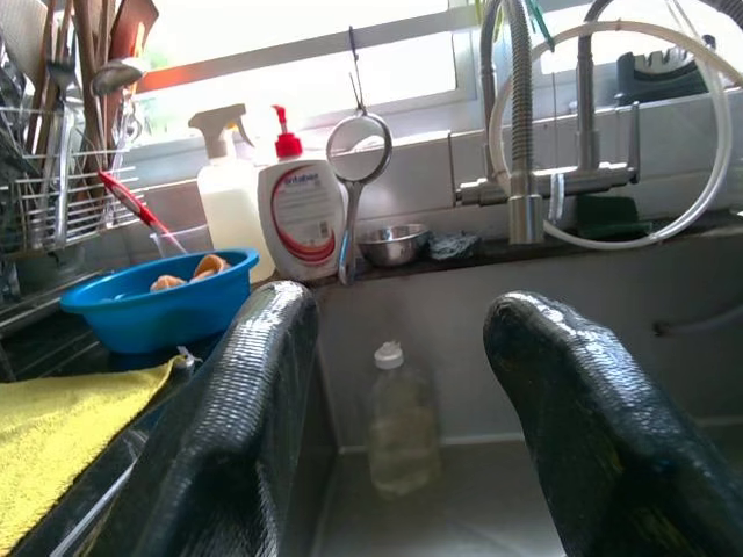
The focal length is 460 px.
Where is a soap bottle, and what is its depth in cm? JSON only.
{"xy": [300, 194], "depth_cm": 50.7}
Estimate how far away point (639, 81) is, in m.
0.540
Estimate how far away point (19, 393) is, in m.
0.343
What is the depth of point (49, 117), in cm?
45.0
